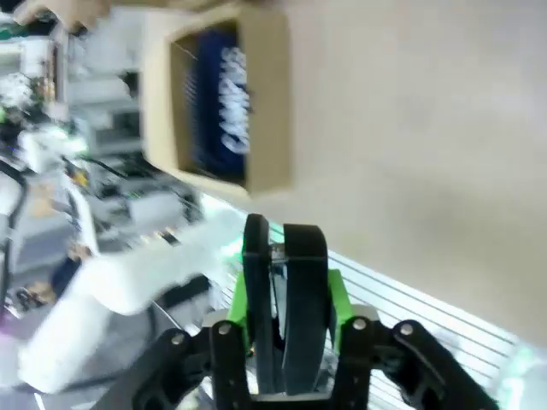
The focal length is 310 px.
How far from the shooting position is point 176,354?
9.5 centimetres

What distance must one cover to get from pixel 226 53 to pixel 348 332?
1.306 feet

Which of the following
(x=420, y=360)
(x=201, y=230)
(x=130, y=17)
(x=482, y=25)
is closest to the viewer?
(x=420, y=360)

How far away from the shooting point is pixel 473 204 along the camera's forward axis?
27.8 cm

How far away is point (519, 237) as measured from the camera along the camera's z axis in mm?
247

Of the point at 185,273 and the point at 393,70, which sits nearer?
the point at 393,70

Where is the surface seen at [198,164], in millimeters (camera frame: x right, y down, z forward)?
(-114, -68, 450)

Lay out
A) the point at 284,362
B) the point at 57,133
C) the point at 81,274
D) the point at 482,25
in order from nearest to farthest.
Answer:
1. the point at 284,362
2. the point at 482,25
3. the point at 81,274
4. the point at 57,133

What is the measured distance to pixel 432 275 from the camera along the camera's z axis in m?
0.33

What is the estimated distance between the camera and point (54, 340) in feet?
1.46

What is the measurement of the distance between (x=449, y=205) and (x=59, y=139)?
87.67 inches

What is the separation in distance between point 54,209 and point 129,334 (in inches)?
65.40

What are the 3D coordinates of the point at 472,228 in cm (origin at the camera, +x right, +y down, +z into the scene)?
(21.2, 2.0, 28.3)

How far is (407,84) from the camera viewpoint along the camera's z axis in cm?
29.2

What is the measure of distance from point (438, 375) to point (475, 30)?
0.31 metres

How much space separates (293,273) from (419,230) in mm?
264

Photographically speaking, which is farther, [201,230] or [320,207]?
[201,230]

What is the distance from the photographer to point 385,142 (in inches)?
13.00

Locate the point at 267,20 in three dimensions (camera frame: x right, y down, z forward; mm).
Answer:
(-9, -237, 335)

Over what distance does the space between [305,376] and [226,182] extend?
0.34 meters

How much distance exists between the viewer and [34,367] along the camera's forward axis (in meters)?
0.40

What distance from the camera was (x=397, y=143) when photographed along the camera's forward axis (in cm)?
32.1

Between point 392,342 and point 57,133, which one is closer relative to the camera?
point 392,342
